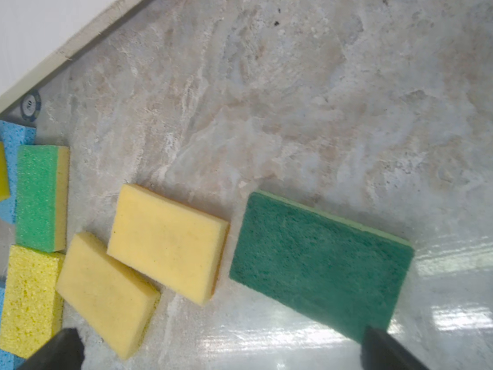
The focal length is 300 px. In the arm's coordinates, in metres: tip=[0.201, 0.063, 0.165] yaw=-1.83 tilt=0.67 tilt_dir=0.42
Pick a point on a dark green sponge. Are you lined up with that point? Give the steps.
Dark green sponge: at (325, 264)
Spot straight below the gripper: (302, 253)
Offset right in the picture ≈ 0.016 m
Offset up in the picture ≈ -0.006 m
Picture right, in the arm's axes = (cos(yaw), sin(yaw)) = (cos(-1.83), sin(-1.83)) = (-0.256, -0.967)
Picture up, in the arm's axes = (-sin(yaw), cos(yaw)) = (0.967, -0.256)
Move = offset right × picture right + offset up × picture up = 0.016 × (-0.256, -0.967) + (-0.006) × (0.967, -0.256) = (-0.010, -0.014) m
Goal = tip + move = (0.201, 0.063) + (-0.010, -0.014) = (0.191, 0.049) m
Length of the move = √((-0.010)² + (-0.014)²) = 0.017 m
Lined up (within 0.02 m)? 0.017 < 0.02, so yes
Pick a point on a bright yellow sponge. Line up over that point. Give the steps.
Bright yellow sponge: at (32, 312)
Spot straight below the gripper: (302, 253)
Offset right in the picture ≈ -0.316 m
Offset up in the picture ≈ -0.092 m
Picture right, in the arm's axes = (cos(yaw), sin(yaw)) = (cos(-1.83), sin(-1.83)) = (-0.256, -0.967)
Picture up, in the arm's axes = (-sin(yaw), cos(yaw)) = (0.967, -0.256)
Move = offset right × picture right + offset up × picture up = -0.316 × (-0.256, -0.967) + (-0.092) × (0.967, -0.256) = (-0.008, 0.329) m
Goal = tip + move = (0.201, 0.063) + (-0.008, 0.329) = (0.193, 0.392) m
Length of the move = √((-0.008)² + 0.329²) = 0.329 m
Lined up before moving (within 0.02 m)? 0.329 ≥ 0.02, so no
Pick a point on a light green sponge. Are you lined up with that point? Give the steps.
Light green sponge: at (44, 160)
Spot straight below the gripper: (302, 253)
Offset right in the picture ≈ -0.292 m
Offset up in the picture ≈ 0.076 m
Picture right, in the arm's axes = (cos(yaw), sin(yaw)) = (cos(-1.83), sin(-1.83)) = (-0.256, -0.967)
Picture up, in the arm's axes = (-sin(yaw), cos(yaw)) = (0.967, -0.256)
Move = offset right × picture right + offset up × picture up = -0.292 × (-0.256, -0.967) + 0.076 × (0.967, -0.256) = (0.148, 0.263) m
Goal = tip + move = (0.201, 0.063) + (0.148, 0.263) = (0.349, 0.326) m
Length of the move = √(0.148² + 0.263²) = 0.302 m
Lined up (within 0.02 m)? 0.302 ≥ 0.02, so no
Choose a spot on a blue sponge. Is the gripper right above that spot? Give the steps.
Blue sponge: at (17, 134)
Spot straight below the gripper: (302, 253)
Offset right in the picture ≈ -0.354 m
Offset up in the picture ≈ 0.110 m
Picture right, in the arm's axes = (cos(yaw), sin(yaw)) = (cos(-1.83), sin(-1.83)) = (-0.256, -0.967)
Picture up, in the arm's axes = (-sin(yaw), cos(yaw)) = (0.967, -0.256)
Move = offset right × picture right + offset up × picture up = -0.354 × (-0.256, -0.967) + 0.110 × (0.967, -0.256) = (0.197, 0.314) m
Goal = tip + move = (0.201, 0.063) + (0.197, 0.314) = (0.398, 0.377) m
Length of the move = √(0.197² + 0.314²) = 0.371 m
Lined up (within 0.02 m)? 0.371 ≥ 0.02, so no
